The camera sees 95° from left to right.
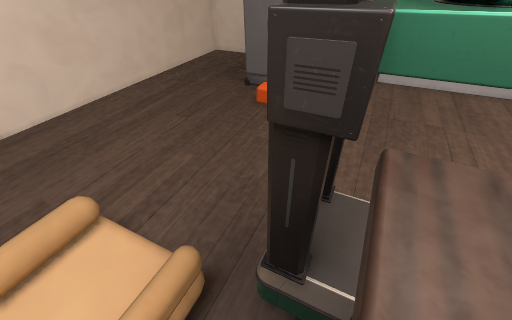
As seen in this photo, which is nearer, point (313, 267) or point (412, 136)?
point (313, 267)

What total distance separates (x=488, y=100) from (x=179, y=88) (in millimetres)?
3037

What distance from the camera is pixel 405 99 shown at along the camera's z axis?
2259 millimetres

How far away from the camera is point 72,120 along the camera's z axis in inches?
80.87

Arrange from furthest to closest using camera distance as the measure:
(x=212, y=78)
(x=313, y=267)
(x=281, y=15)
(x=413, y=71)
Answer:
(x=212, y=78)
(x=313, y=267)
(x=413, y=71)
(x=281, y=15)

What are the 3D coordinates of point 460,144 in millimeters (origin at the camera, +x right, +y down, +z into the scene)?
(1437, -109, 1664)

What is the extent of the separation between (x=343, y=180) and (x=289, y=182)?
1014mm

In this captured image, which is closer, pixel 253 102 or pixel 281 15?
pixel 281 15

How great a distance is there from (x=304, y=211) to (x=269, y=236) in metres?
0.173

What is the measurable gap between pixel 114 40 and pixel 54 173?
5.210 ft

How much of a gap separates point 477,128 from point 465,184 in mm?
2143

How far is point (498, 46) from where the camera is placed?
306mm

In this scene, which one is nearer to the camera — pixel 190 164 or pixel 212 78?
pixel 190 164

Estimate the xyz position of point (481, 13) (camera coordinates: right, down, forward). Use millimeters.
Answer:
(282, -183, 296)

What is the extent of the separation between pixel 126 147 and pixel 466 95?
3.091 metres

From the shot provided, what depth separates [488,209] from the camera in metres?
0.250

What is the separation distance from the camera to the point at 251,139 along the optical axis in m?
1.765

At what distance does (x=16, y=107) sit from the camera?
186.1cm

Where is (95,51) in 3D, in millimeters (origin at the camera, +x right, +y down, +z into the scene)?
(-1538, -1040, 2269)

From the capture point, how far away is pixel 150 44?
2.784 meters

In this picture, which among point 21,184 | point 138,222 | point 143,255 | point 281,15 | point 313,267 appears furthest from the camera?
point 21,184

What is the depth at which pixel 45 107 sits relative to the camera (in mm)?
2030

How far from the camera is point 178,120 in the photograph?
2.018 metres
